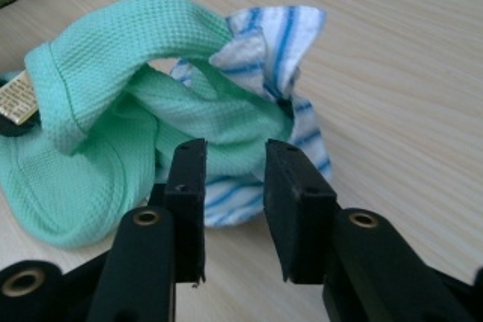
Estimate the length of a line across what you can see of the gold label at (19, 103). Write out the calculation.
True size ~ 2.6 cm
Edges: (4, 84), (30, 117)
Size in pixels = sqrt((30 - 4)**2 + (117 - 84)**2) = 42 px
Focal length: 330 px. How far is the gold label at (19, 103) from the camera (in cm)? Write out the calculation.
Depth = focal length * true size / size in pixels = 330 * 2.6 / 42 = 20.4 cm
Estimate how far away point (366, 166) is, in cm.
18.5
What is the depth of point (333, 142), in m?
0.20
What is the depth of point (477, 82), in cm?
21.0
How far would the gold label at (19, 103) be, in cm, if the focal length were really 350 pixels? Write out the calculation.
Depth = focal length * true size / size in pixels = 350 * 2.6 / 42 = 21.7 cm
